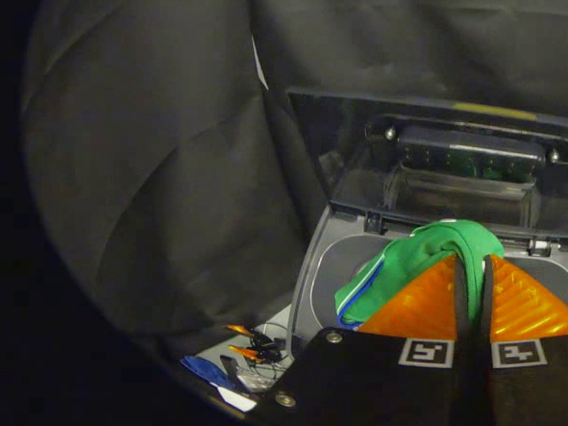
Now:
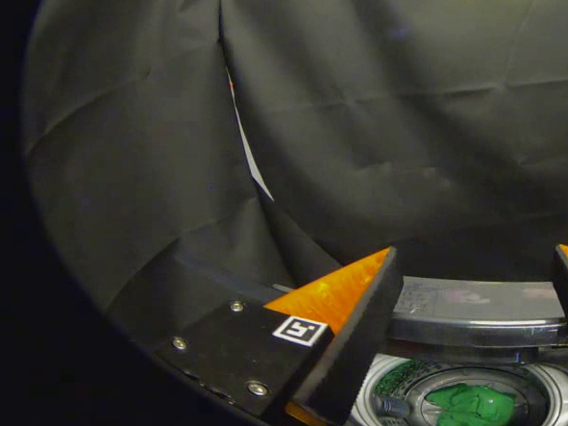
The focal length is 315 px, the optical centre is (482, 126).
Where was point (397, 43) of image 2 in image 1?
out of view
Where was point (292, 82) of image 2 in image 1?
out of view
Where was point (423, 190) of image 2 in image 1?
[417, 95]
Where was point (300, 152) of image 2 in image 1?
[308, 54]
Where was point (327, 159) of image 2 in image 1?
[333, 60]
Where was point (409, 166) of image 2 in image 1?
[408, 72]
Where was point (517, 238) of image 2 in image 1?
hidden
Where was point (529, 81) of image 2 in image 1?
[533, 11]
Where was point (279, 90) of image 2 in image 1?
out of view
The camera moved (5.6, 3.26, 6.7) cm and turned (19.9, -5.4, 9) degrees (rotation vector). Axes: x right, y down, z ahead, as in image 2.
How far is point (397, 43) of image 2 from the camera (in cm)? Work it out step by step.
Match in image 1: out of view, so can't triangulate
Depth by eye: about 61.1 cm
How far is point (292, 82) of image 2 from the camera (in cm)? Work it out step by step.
Match in image 1: out of view, so can't triangulate
Depth by eye: about 55.2 cm
